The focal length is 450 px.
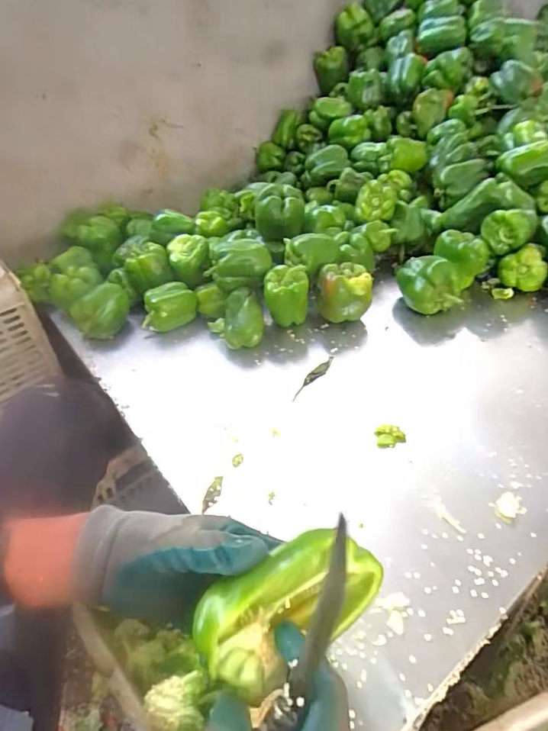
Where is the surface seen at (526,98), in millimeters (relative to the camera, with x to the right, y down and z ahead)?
(621, -656, 1100)

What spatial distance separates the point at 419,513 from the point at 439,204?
31.83 inches

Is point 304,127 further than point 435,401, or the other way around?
point 304,127

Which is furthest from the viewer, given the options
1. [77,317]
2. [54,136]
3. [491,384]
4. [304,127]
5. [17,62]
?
[304,127]

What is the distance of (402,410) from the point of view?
616mm

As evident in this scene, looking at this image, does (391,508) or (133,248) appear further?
(133,248)

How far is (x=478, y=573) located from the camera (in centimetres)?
44.1

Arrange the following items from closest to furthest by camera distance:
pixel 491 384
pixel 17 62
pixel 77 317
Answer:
pixel 491 384, pixel 77 317, pixel 17 62

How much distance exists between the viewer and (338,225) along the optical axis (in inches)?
36.46

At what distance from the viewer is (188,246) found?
0.83m

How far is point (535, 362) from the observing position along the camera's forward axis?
0.68 metres

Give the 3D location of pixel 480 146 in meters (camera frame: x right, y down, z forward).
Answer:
(0.503, -0.534, 1.088)

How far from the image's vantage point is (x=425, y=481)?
0.53m

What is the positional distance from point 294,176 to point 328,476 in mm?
878

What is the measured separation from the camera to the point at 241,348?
30.05 inches

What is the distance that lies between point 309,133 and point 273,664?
4.105ft

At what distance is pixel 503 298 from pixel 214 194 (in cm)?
67.4

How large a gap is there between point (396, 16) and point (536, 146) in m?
0.76

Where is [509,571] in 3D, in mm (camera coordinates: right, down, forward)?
(232, 203, 440)

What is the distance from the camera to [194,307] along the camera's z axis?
0.82 metres

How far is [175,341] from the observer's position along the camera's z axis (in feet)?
2.66

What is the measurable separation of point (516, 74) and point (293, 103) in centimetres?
62.8

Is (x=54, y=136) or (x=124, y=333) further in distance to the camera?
(x=54, y=136)
